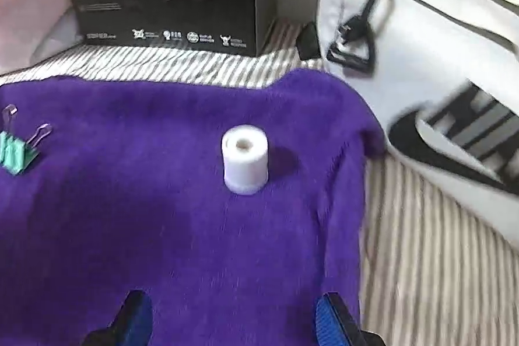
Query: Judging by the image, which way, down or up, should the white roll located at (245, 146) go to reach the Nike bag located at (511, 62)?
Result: up
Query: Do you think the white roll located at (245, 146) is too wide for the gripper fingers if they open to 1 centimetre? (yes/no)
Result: Yes
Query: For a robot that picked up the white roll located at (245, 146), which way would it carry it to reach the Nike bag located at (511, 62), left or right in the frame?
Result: right
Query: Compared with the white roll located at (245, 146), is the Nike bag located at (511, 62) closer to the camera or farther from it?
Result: closer
